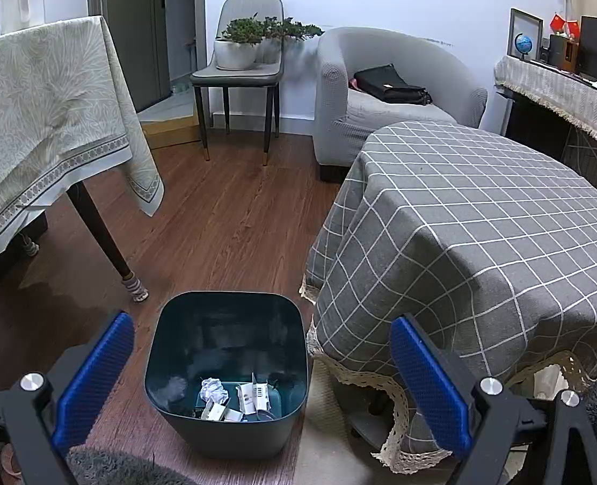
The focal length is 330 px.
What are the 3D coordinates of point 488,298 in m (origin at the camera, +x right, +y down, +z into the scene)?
(0.158, 0.048, 0.239)

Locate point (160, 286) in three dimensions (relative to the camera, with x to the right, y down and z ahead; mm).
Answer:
(-398, 133, 894)

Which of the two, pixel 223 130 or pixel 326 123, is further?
pixel 223 130

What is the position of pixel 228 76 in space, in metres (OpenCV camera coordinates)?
(-0.297, -0.734, 1.304)

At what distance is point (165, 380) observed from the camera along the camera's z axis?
0.477m

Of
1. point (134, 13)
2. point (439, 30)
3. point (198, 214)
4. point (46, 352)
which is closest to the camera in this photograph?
point (46, 352)

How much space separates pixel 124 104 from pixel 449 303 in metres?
0.610

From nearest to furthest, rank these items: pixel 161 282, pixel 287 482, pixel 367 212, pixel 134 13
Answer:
1. pixel 367 212
2. pixel 287 482
3. pixel 161 282
4. pixel 134 13

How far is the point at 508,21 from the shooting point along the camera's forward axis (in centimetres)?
128.5

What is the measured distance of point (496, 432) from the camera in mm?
59

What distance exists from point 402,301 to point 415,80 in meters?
1.475

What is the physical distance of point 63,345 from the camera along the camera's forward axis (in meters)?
0.676

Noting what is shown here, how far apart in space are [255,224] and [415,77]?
108.8 cm

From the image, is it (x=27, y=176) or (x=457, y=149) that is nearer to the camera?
(x=27, y=176)

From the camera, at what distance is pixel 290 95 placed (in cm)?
177.6

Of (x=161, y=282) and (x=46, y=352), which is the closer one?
(x=46, y=352)

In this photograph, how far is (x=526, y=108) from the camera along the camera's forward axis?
4.382ft

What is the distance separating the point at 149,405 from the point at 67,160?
0.532m

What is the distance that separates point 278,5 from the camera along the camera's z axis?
1.411 meters

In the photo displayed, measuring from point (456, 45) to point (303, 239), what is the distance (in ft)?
4.732

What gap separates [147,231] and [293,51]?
4.147 ft

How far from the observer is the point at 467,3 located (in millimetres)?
1288

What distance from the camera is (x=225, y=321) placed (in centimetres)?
56.7
